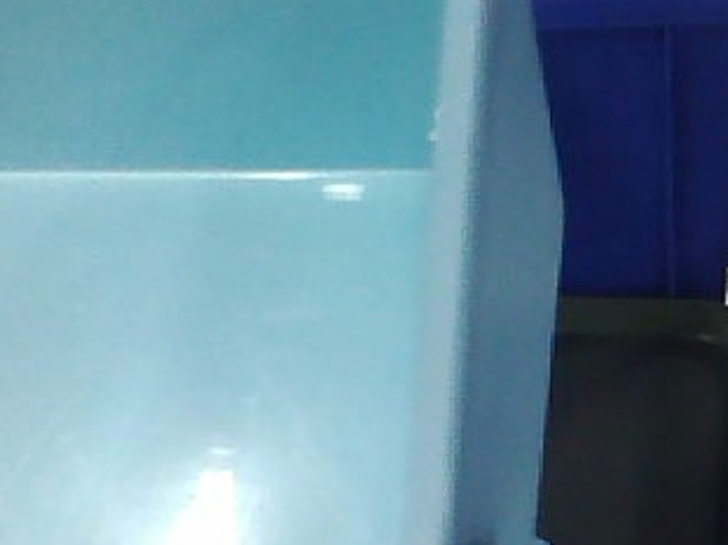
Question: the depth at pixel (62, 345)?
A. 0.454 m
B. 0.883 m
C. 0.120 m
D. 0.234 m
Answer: D

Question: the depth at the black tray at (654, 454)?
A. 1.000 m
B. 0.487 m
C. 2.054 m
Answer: B

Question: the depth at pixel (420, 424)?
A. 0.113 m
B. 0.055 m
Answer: A

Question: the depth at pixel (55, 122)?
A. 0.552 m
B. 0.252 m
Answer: B

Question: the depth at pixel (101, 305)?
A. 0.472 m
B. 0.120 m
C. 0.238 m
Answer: C

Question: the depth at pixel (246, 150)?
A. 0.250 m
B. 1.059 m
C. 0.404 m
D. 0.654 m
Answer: A

